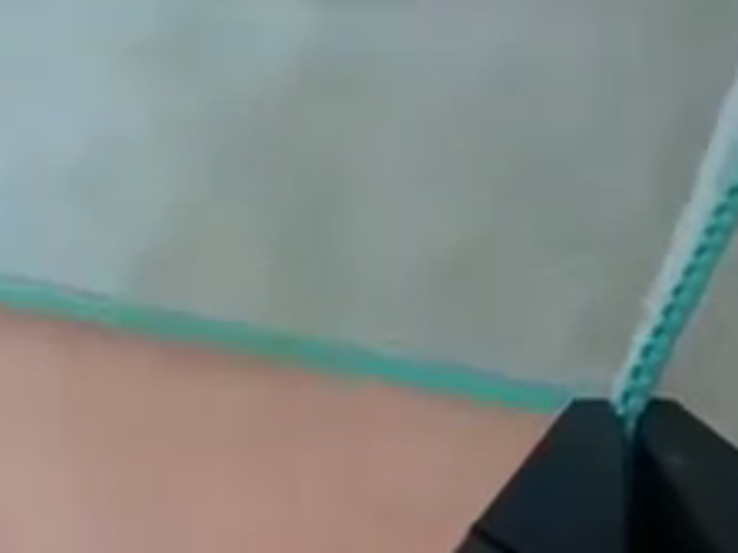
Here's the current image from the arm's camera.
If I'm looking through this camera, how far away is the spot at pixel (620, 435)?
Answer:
Roughly 9.5 centimetres.
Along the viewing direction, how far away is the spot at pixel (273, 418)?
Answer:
About 23.0 centimetres from the camera.
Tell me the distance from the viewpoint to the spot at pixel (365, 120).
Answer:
About 23.0 centimetres.
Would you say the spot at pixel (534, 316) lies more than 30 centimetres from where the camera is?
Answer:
nope
